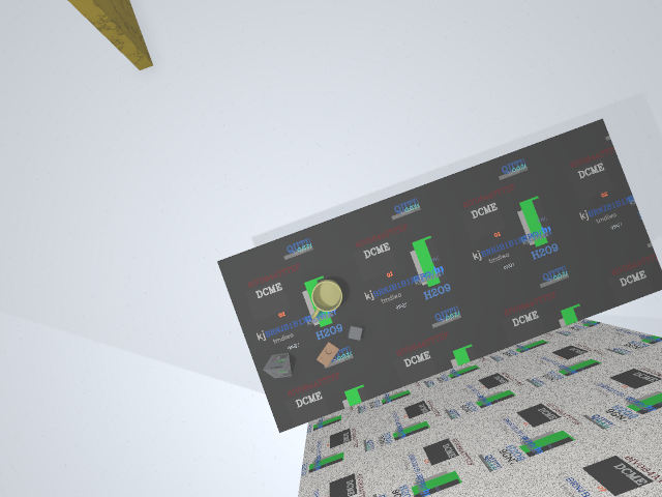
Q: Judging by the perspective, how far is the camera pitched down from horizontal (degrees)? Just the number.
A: 89
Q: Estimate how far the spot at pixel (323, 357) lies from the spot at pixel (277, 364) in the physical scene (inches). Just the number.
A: 6.2
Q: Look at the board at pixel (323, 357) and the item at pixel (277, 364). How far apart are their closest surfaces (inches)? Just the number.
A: 3.1
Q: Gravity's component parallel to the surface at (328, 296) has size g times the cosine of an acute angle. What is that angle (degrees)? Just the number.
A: 90
